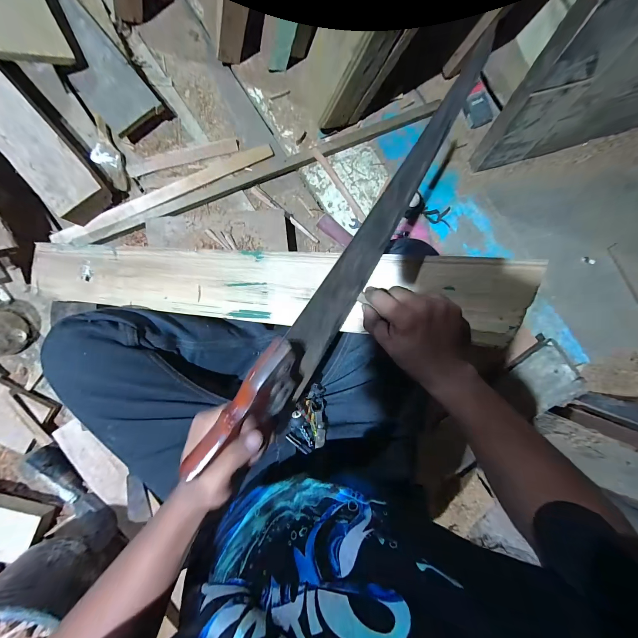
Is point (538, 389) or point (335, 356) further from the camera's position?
point (538, 389)

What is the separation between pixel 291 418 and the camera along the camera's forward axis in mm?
395

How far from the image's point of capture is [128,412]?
1.245 feet

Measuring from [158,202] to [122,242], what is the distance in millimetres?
116

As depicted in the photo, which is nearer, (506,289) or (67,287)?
(506,289)

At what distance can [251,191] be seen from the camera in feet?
2.01

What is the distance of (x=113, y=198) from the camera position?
1.874 feet

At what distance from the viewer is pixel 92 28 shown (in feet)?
1.70

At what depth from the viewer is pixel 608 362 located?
0.65 m

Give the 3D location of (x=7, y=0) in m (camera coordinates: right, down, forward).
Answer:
(-0.532, -0.545, 0.460)

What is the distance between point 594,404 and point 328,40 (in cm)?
91.6

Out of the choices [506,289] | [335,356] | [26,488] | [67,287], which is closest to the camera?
[506,289]

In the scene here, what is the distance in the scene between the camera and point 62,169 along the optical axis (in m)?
0.51

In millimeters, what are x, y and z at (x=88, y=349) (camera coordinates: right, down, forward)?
(-309, 41, 361)

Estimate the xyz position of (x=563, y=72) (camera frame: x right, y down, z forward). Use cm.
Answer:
(40.1, -40.3, 44.0)

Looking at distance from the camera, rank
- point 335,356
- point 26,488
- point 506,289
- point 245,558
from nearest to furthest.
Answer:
1. point 245,558
2. point 506,289
3. point 335,356
4. point 26,488

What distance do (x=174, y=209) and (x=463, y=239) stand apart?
2.184 ft

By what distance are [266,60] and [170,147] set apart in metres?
0.29

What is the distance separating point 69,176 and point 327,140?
53.1 cm

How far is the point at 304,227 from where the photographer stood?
0.63 m

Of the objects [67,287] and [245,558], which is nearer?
[245,558]

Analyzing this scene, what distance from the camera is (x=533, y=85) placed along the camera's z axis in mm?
451
